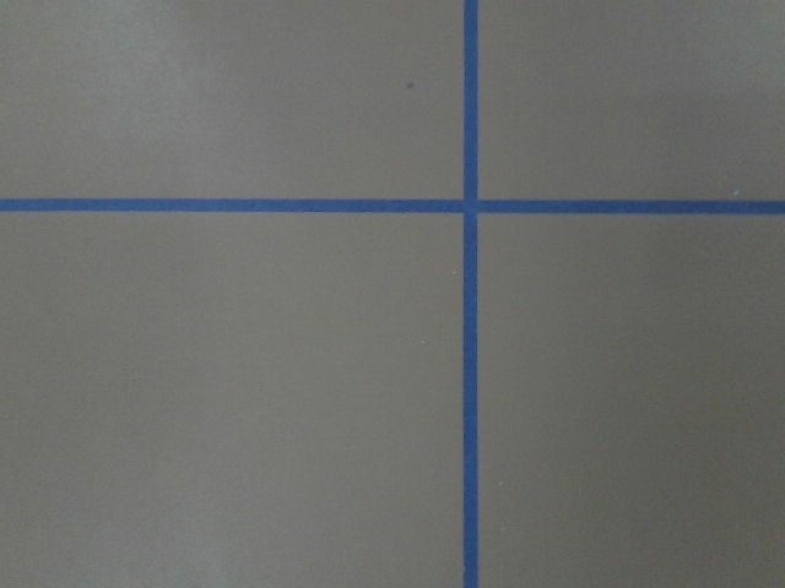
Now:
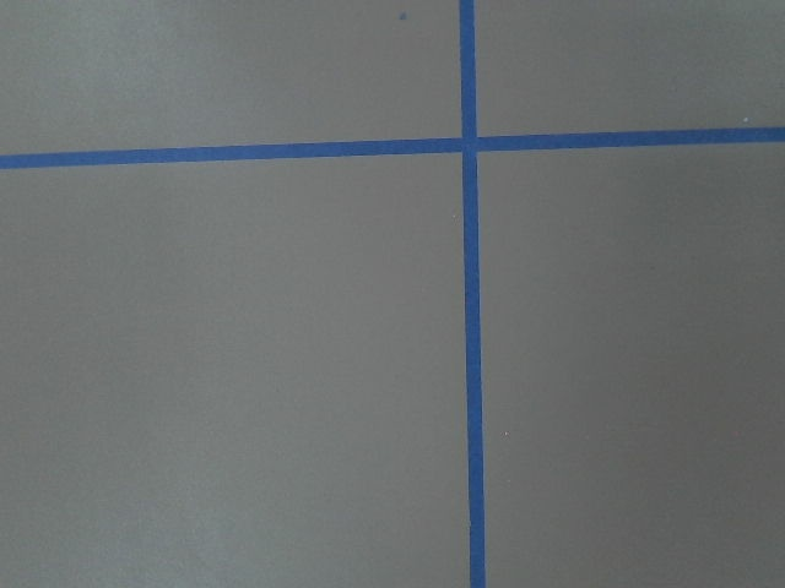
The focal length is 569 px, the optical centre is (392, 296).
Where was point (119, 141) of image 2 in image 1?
[139, 190]
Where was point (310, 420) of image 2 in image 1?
[309, 465]
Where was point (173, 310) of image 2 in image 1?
[182, 353]
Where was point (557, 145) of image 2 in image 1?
[554, 210]
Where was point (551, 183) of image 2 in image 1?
[547, 246]
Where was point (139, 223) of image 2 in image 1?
[154, 269]
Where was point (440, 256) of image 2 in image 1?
[440, 312]
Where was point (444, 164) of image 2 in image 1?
[446, 223]
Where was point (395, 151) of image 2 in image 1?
[400, 210]
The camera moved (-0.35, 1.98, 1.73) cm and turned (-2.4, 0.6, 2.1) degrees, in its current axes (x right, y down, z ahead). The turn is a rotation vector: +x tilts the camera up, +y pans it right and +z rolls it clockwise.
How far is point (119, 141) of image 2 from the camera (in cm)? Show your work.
Match in image 1: (139, 190)
Lens distortion: small
Without the rotation = (139, 190) rotated by (2.4, -0.6, -2.1) degrees = (125, 174)
Shift in y = 174 - 141 = 33 px
Pixels from centre = 174 - 296 = -122 px
Depth = (focal length * move down - pixels from centre * move ahead) / shift = (569 * 1.98 - (-122) * 1.73) / 33 = (1126.62 - (-211.06)) / 33 = 1337.68 / 33 = 40.5 cm
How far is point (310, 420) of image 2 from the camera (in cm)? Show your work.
Match in image 1: (309, 465)
Lens distortion: small
Without the rotation = (309, 465) rotated by (2.4, -0.6, -2.1) degrees = (310, 443)
Shift in y = 443 - 420 = 23 px
Pixels from centre = 443 - 296 = 147 px
Depth = (focal length * move down - pixels from centre * move ahead) / shift = (569 * 1.98 - 147 * 1.73) / 23 = (1126.62 - 254.31) / 23 = 872.31 / 23 = 37.9 cm
